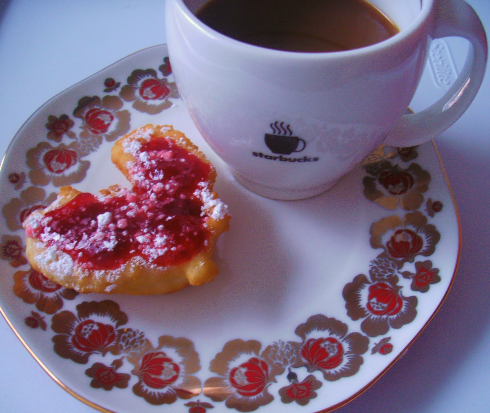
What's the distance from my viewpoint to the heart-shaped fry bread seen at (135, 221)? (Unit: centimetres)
23.0 cm.
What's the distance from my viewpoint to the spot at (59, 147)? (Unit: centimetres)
27.0 cm.
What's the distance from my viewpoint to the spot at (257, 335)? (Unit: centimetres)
23.0 cm.
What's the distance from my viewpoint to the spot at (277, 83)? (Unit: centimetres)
19.3 cm.
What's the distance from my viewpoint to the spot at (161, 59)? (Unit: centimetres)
30.2 cm.
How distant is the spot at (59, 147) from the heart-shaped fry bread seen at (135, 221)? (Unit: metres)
0.065 m.
